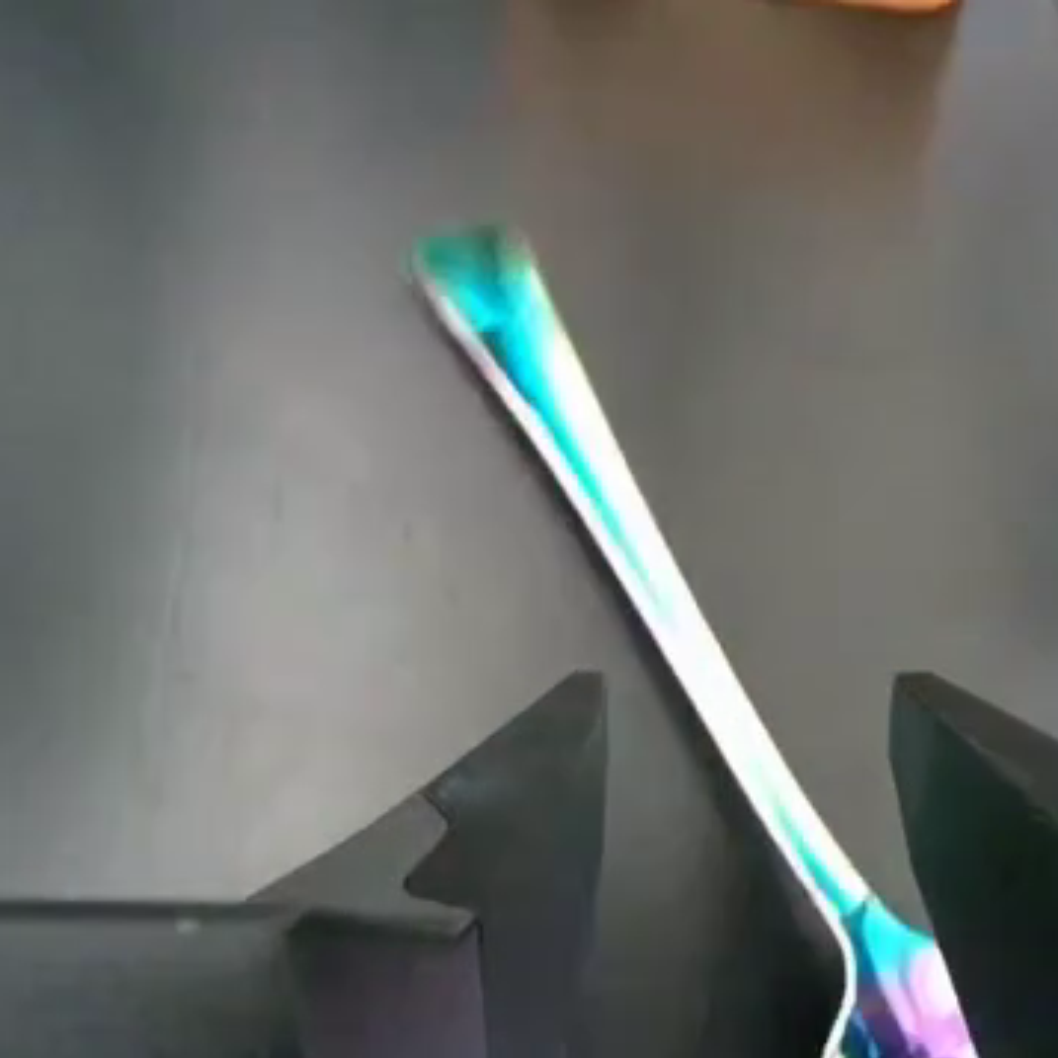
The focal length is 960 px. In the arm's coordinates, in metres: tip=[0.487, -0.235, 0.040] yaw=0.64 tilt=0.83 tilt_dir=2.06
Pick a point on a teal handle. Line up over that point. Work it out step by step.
Teal handle: at (478, 283)
Where the gripper would land: (685, 789)
Gap right in the image ≈ -0.038 m
Gap up in the image ≈ 0.088 m
Image right, in the arm's axes = (cos(yaw), sin(yaw)) = (cos(0.64), sin(0.64)) = (0.802, 0.597)
Image up, in the arm's axes = (-sin(yaw), cos(yaw)) = (-0.597, 0.802)
Move = gap right · image right + gap up · image up = -0.038 · (0.802, 0.597) + 0.088 · (-0.597, 0.802) = (-0.083, 0.048) m
Goal = tip + move = (0.487, -0.235) + (-0.083, 0.048) = (0.404, -0.187) m
Distance to move = √((-0.083)² + 0.048²) = 0.096 m
Lined up before the move (within 0.02 m)? 0.096 ≥ 0.02, so no
